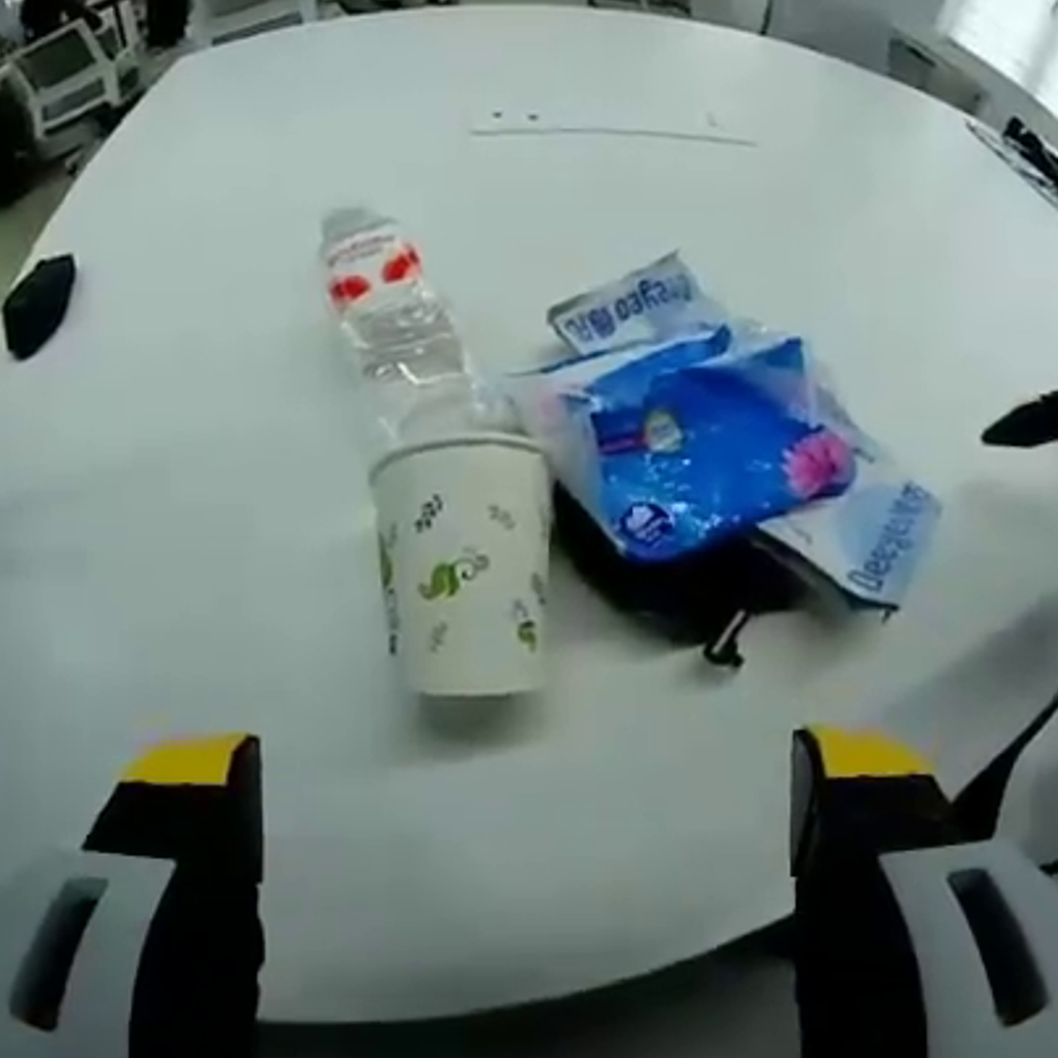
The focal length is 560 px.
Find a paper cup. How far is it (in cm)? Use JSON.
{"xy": [463, 500], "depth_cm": 17.4}
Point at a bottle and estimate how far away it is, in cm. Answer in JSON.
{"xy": [421, 381], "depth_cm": 27.2}
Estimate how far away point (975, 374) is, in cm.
32.8
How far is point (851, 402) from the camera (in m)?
0.296
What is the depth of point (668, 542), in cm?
19.9
